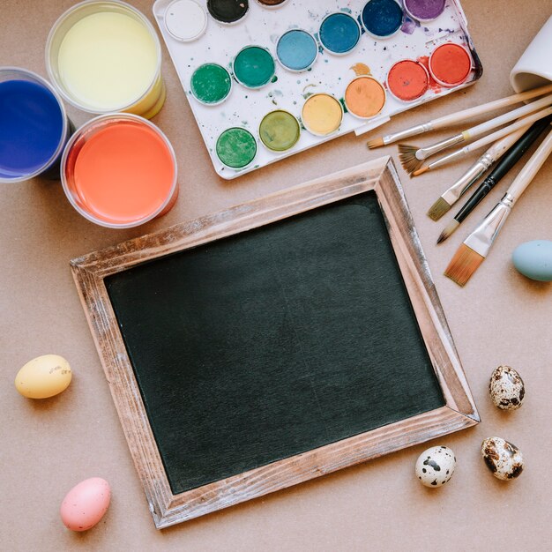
the pink egg at [85, 503] depth (from camera) (centimetres): 61
the speckled quail egg at [436, 466] distance from viewpoint (centimetres): 61
depth reading for the plastic cup of paint at [120, 171] (centimetres): 60
